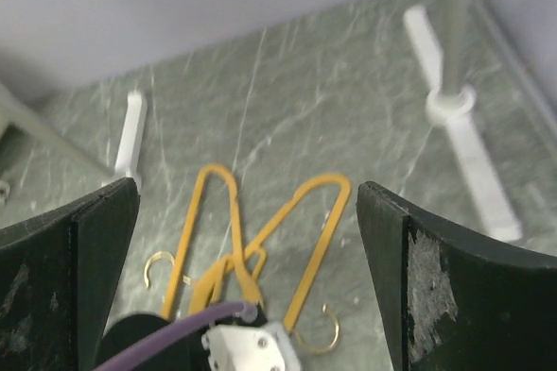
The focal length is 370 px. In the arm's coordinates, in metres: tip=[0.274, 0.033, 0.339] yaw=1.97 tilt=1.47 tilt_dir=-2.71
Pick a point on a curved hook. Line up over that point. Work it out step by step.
Curved hook: at (326, 310)
Spot straight below the gripper: (353, 311)
Error right in the picture ≈ -0.029 m
Error up in the picture ≈ 0.003 m
Picture right, in the arm's axes = (cos(yaw), sin(yaw)) = (cos(1.97), sin(1.97)) = (-0.389, 0.921)
Picture up, in the arm's axes = (-sin(yaw), cos(yaw)) = (-0.921, -0.389)
Move = error right × picture right + error up × picture up = -0.029 × (-0.389, 0.921) + 0.003 × (-0.921, -0.389) = (0.009, -0.028) m
New position = tip + move = (0.274, 0.033) + (0.009, -0.028) = (0.283, 0.005) m
Length of the move = √(0.009² + (-0.028)²) = 0.029 m
Lined up already (within 0.02 m)? 0.029 ≥ 0.02, so no
